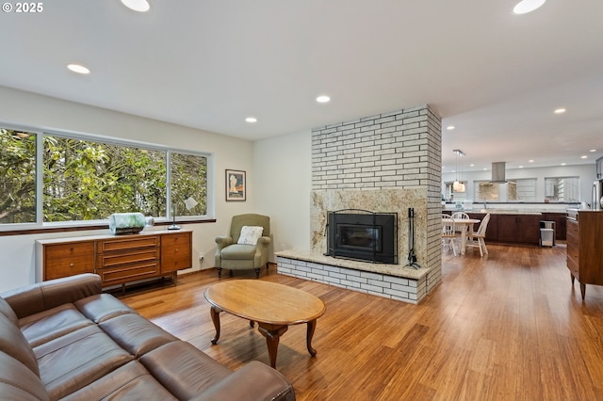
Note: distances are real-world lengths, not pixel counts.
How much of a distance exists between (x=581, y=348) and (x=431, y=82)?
2675 millimetres

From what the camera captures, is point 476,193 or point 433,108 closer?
point 433,108

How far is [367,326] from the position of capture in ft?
8.77

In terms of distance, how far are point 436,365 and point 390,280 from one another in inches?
55.1

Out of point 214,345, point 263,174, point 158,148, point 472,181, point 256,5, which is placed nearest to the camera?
point 256,5

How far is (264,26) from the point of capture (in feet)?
6.28

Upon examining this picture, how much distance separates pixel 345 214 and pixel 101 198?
138 inches

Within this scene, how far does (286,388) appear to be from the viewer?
97 cm

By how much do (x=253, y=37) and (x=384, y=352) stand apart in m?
2.67

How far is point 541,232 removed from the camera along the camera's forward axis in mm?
6992

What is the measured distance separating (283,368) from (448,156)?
23.4 ft

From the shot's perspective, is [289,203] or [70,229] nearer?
[70,229]

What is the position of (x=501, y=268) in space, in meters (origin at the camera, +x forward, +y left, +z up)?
(4.84, -3.56, -1.22)

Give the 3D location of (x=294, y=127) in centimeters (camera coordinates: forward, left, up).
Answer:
(461, 12, 124)

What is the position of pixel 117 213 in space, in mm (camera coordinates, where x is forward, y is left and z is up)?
(3914, 2652, -183)

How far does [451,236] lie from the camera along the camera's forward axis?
5.98 m

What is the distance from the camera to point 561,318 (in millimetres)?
2791

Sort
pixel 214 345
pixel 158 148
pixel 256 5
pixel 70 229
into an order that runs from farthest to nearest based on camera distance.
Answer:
pixel 158 148
pixel 70 229
pixel 214 345
pixel 256 5

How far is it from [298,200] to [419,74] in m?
2.86

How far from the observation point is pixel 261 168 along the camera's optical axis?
546 centimetres

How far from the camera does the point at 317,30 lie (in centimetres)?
194

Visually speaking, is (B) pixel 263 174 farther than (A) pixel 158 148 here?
Yes

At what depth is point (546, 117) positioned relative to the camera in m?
3.98
